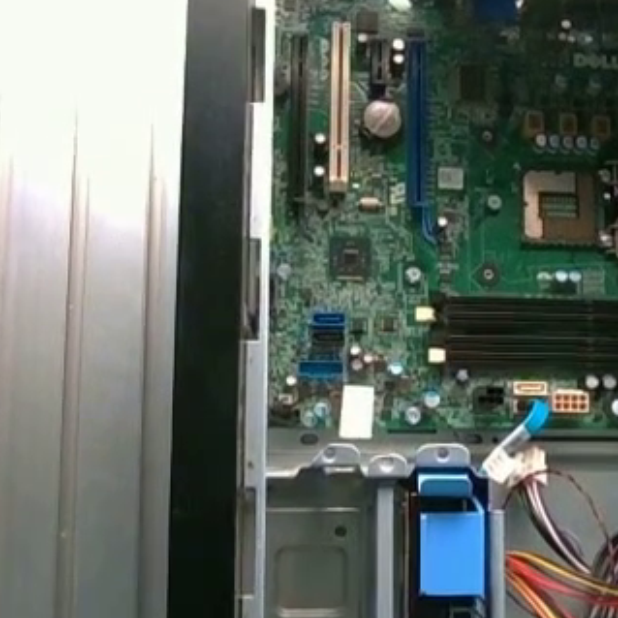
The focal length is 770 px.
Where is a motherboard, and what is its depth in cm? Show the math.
Position in the image: (504, 186)
Edges: (503, 427), (510, 7)
Span in the image = √((510 - 503)² + (427 - 7)²) = 420 px
True span ≈ 22.8 cm
Distance from the camera = focal length × true span / span in the image = 770 × 22.8 / 420 = 41.8 cm
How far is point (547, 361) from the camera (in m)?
0.393
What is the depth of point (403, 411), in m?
0.387
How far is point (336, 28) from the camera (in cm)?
39.3
